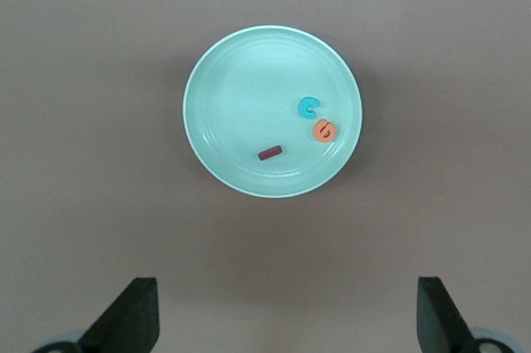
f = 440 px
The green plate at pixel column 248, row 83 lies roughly three hundred fifty-eight millimetres from the fingertips.
